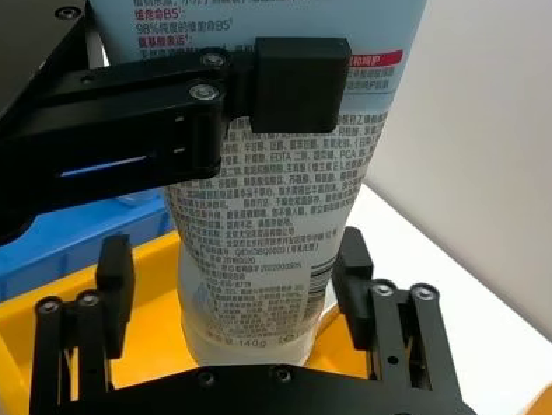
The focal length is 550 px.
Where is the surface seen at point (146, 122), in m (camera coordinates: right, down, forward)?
(-0.022, -0.015, 0.093)

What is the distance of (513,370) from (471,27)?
0.30m

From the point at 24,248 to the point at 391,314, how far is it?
37.7 cm

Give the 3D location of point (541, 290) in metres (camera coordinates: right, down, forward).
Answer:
(0.249, 0.078, 0.559)

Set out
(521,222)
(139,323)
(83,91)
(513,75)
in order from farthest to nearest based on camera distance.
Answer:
(521,222)
(513,75)
(139,323)
(83,91)

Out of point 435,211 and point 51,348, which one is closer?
point 51,348

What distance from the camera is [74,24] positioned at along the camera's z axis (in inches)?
3.92

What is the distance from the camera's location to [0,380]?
29.2cm

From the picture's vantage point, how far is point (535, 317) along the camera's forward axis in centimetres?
57.5

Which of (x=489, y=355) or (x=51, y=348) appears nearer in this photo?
(x=51, y=348)

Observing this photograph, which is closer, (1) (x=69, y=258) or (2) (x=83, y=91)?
(2) (x=83, y=91)

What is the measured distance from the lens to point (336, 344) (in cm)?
44.4

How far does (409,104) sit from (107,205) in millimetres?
314

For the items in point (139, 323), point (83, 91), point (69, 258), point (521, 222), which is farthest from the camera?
point (521, 222)

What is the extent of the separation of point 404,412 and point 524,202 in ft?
1.56

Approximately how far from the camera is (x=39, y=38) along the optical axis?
0.10 m

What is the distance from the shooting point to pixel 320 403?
10.3 cm

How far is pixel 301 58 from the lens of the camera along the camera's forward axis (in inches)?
3.48

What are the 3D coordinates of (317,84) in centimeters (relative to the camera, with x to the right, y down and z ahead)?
(0.7, -2.1, 9.2)

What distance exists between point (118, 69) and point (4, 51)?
20mm

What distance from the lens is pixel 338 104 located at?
3.81 inches

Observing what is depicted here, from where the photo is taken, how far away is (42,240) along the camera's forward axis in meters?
0.44

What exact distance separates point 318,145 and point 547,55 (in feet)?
1.38
